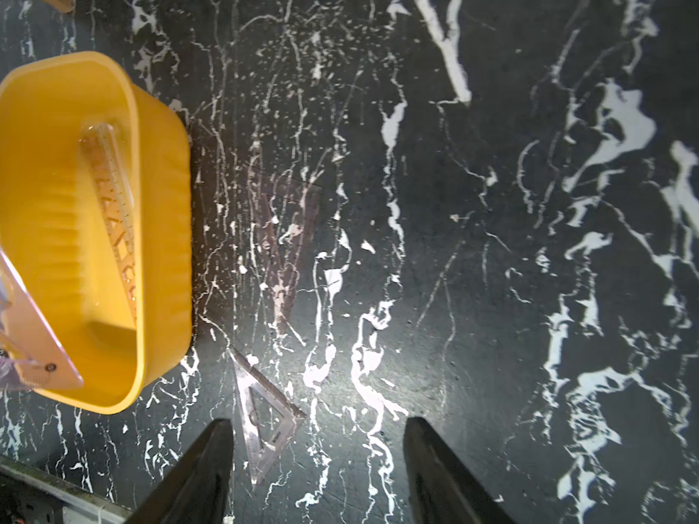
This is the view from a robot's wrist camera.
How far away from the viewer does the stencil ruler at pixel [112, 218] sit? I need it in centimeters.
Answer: 26.8 centimeters.
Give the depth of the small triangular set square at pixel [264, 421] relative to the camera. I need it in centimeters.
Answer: 24.9 centimeters.
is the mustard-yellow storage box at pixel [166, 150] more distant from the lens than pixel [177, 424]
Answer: No.
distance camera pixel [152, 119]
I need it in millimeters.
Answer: 196 millimeters.
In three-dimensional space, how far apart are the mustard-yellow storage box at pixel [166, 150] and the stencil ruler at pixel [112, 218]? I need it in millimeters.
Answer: 119 millimeters.
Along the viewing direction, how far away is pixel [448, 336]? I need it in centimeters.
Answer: 20.9 centimeters.
